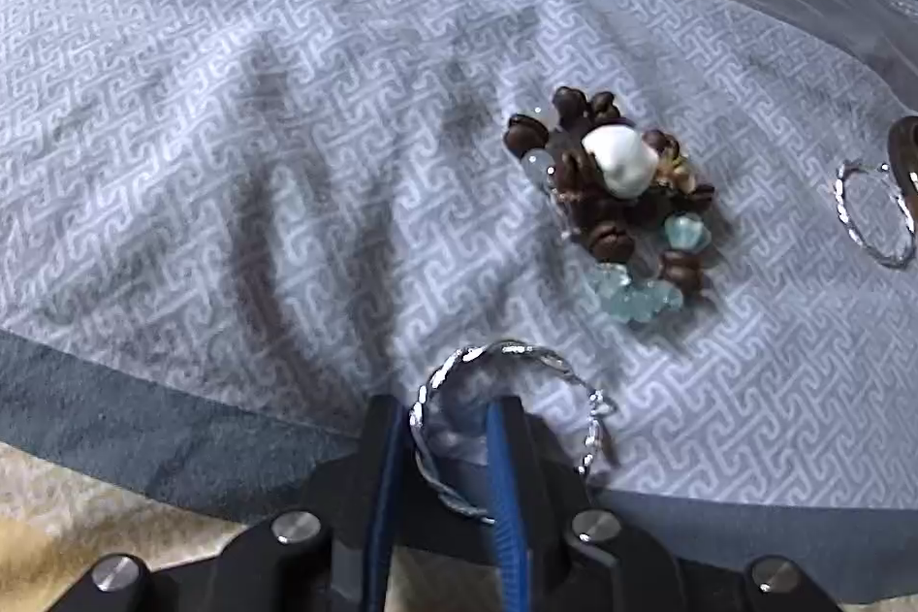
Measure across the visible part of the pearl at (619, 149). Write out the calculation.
Actual size ≈ 1.7 cm
Edges: (606, 126), (643, 192)
Apparent size = √((643 - 606)² + (192 - 126)²) = 76 px
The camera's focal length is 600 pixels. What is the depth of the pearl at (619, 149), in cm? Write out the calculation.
Distance = focal length · actual size / apparent size = 600 · 1.7 / 76 = 13.4 cm
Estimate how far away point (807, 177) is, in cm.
16.0
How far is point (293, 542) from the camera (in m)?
0.08
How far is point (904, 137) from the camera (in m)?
0.18
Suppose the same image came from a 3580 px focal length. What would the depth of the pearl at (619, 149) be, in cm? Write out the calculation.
Distance = focal length · actual size / apparent size = 3580 · 1.7 / 76 = 80.1 cm
